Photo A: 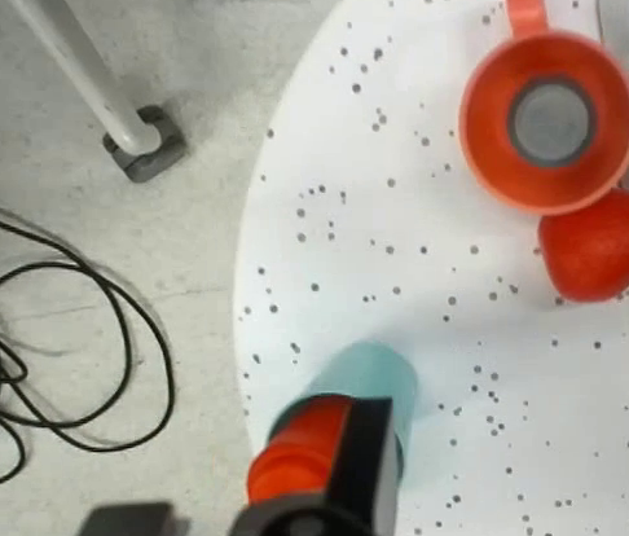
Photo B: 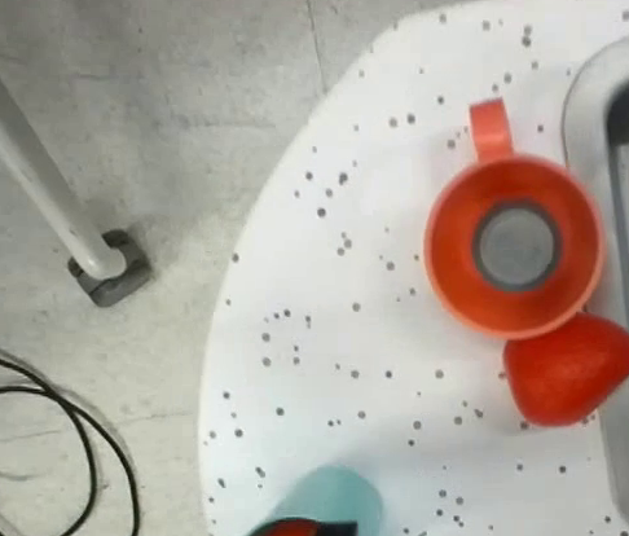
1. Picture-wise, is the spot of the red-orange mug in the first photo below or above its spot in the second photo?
above
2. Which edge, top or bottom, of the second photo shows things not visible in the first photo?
top
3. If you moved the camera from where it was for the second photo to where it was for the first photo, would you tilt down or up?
down
